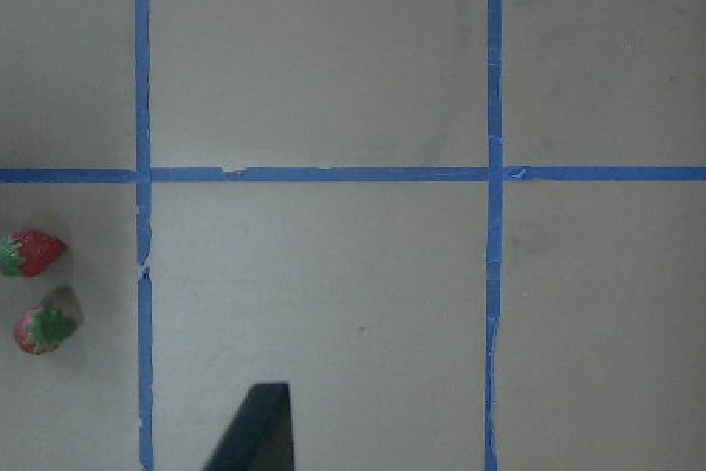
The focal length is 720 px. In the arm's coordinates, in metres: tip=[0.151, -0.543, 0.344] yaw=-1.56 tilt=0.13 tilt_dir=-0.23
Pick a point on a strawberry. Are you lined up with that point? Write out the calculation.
Strawberry: pixel (27, 251)
Spot straight below the gripper: (459, 230)
Error right in the image ~ -0.286 m
Error up in the image ~ -0.005 m
Image right, in the arm's axes = (cos(yaw), sin(yaw)) = (cos(-1.56), sin(-1.56)) = (0.011, -1.000)
Image up, in the arm's axes = (-sin(yaw), cos(yaw)) = (1.000, 0.011)
Move = error right * image right + error up * image up = -0.286 * (0.011, -1.000) + (-0.005) * (1.000, 0.011) = (-0.008, 0.286) m
Target = tip + move = (0.151, -0.543) + (-0.008, 0.286) = (0.143, -0.257) m
Distance to move = sqrt((-0.008)**2 + 0.286**2) = 0.286 m
Lined up (within 0.02 m)? 0.286 >= 0.02, so no
